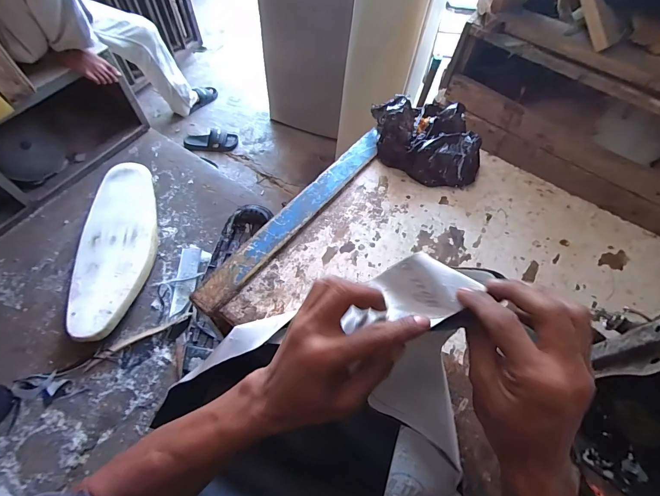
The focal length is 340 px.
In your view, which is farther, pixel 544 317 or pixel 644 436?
pixel 644 436

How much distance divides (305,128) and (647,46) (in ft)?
4.561

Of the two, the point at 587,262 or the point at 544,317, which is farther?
the point at 587,262

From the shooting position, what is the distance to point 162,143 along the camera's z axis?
159.5 cm

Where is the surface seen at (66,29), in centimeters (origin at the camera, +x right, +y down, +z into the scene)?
(-90.2, -74.5, 114.4)

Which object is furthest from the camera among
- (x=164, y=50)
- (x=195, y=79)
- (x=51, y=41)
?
(x=195, y=79)

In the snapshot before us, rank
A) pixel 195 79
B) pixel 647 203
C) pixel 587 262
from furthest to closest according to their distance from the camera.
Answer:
pixel 195 79
pixel 647 203
pixel 587 262

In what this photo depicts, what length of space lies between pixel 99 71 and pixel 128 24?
1.007 ft

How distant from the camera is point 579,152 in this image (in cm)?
70.3

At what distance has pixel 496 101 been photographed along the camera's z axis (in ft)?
2.460

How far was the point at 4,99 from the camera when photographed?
112.2 cm

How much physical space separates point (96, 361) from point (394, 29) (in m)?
1.326

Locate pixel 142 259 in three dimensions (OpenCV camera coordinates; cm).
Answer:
(-67.9, 4.3, 122.6)

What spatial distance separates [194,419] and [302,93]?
161.5cm

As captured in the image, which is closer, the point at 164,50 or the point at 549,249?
the point at 549,249

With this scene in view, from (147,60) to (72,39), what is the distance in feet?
1.476

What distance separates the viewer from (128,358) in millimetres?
1095

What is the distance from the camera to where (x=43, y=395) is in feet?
3.327

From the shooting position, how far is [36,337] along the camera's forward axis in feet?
3.569

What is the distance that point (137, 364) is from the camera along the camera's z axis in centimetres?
109.2

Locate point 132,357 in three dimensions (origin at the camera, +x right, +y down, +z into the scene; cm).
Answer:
(-64.1, 35.2, 109.7)

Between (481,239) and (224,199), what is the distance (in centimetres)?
112.2

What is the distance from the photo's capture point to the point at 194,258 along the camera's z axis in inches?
50.69
